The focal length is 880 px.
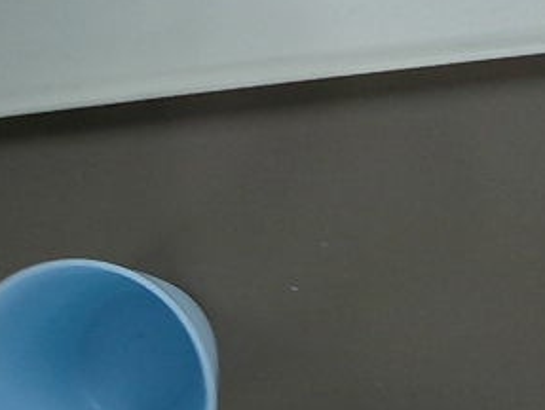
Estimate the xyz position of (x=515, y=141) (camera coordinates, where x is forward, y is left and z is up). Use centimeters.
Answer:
(32.0, -8.8, 2.3)

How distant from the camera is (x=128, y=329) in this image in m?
0.324

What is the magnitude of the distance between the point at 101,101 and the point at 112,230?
49 millimetres

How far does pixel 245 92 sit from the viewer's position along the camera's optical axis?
0.328 meters

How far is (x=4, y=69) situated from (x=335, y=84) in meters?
0.128

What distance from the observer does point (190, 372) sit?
321mm

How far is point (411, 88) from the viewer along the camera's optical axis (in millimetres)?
324

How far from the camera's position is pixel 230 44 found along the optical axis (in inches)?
12.91

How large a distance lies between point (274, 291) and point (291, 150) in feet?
0.170

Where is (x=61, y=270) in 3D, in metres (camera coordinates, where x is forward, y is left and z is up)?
(0.252, 0.060, -0.019)

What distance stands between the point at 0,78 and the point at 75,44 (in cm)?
3.2

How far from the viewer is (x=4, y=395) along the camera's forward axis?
10.93 inches

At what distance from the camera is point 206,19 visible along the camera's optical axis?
329 millimetres

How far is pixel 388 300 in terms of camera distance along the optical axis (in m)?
0.322

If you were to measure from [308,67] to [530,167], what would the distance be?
0.088 meters

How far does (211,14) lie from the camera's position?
12.95 inches

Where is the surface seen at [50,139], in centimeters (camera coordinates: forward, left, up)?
(33.3, 8.5, 2.5)
